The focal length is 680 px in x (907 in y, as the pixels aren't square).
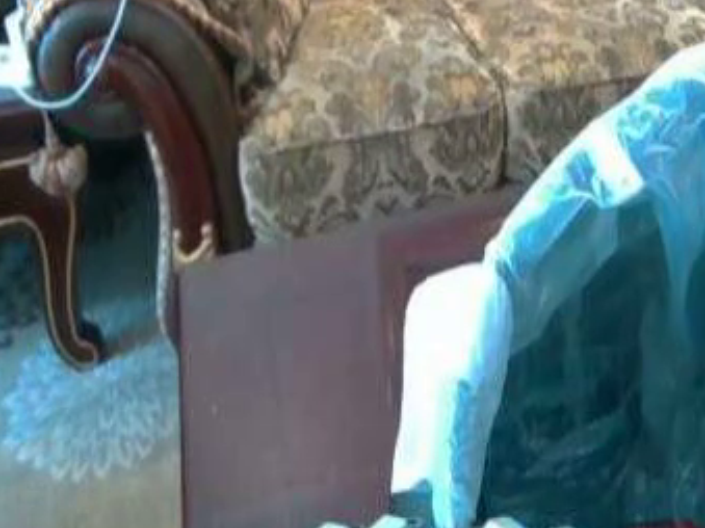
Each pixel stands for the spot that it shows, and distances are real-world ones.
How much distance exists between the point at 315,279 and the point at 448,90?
0.565m

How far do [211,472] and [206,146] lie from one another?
0.704 metres

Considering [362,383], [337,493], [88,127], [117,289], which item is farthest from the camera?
[117,289]

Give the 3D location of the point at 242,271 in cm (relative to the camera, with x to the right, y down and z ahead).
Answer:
(-13.8, 0.7, 88.2)

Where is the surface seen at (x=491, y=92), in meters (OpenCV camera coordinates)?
(0.275, -0.250, 1.304)

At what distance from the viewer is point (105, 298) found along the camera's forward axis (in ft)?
5.230

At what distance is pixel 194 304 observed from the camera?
0.846 meters

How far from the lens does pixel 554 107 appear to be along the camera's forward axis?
129.2 cm

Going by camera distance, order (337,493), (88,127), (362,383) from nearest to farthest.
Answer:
(337,493) < (362,383) < (88,127)

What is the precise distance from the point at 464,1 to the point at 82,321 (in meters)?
1.008

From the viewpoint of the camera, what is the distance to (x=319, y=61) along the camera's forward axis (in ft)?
4.546

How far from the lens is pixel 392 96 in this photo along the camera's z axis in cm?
129.8

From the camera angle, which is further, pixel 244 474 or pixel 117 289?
pixel 117 289

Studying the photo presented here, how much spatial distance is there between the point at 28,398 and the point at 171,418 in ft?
1.049

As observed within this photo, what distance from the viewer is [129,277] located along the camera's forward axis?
5.247 feet

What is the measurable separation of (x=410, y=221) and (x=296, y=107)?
0.453 metres

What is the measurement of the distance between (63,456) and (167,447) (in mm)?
199

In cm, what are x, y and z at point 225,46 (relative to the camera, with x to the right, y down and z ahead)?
(-22.9, -30.0, 127.2)

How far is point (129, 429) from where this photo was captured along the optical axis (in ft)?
4.537

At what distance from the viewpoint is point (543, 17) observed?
4.766 ft

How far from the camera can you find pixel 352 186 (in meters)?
1.285

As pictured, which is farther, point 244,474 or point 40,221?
point 40,221

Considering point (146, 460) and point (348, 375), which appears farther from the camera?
point (146, 460)
